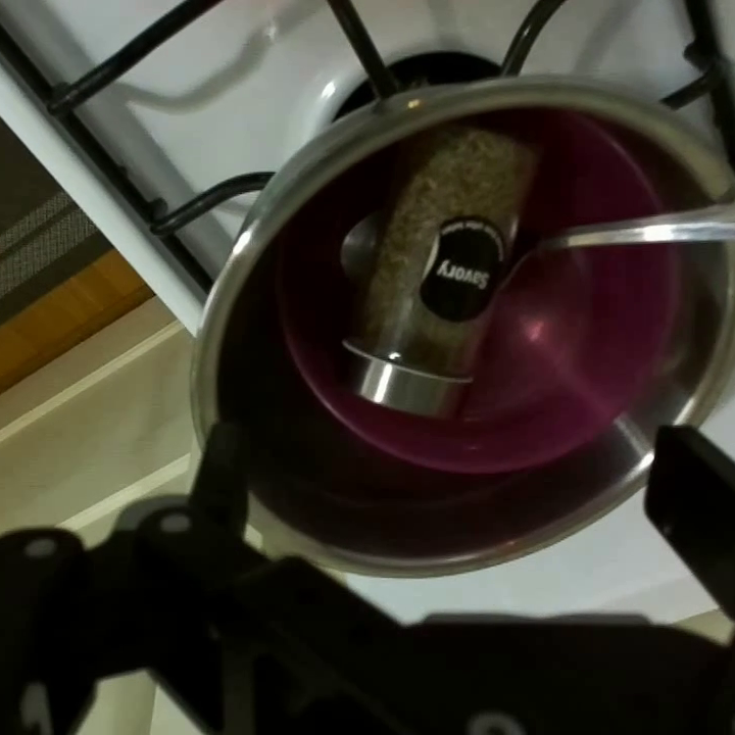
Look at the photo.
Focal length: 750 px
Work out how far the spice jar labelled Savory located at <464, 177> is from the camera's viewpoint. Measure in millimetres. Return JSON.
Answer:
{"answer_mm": 217}
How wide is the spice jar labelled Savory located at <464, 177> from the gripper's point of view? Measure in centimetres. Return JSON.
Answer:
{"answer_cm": 3.9}
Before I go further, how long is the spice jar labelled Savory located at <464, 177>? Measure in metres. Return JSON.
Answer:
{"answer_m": 0.085}
